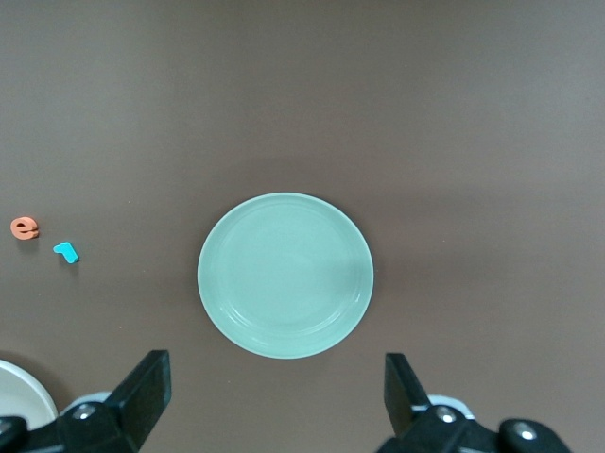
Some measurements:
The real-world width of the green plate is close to 198 mm.
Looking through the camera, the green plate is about 435 mm away.
